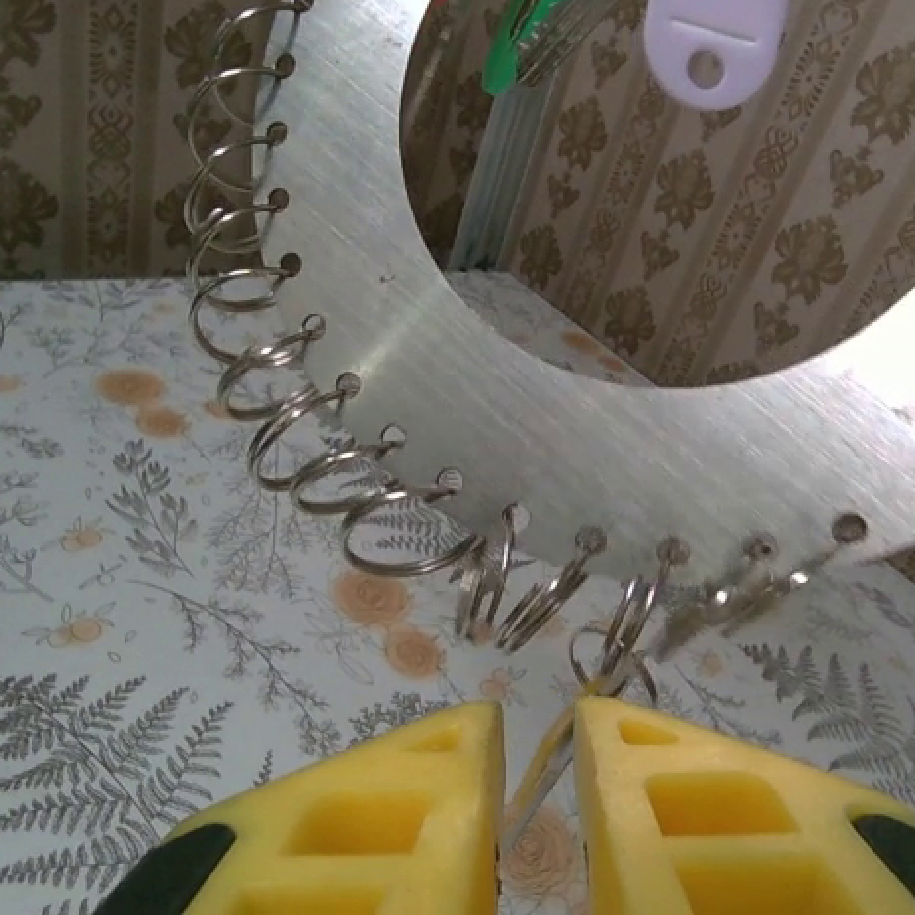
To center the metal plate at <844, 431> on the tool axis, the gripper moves 40 millimeters to the right and 30 millimeters up.
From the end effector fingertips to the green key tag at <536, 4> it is 118 millimeters.
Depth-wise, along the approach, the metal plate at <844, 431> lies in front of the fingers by 22 millimeters.
